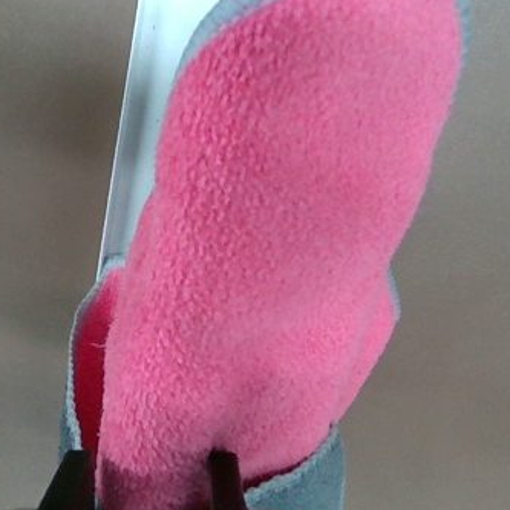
- tool-frame move to the pink cloth near 239,330 (m): right by 0.023, up by 0.049, back by 0.025
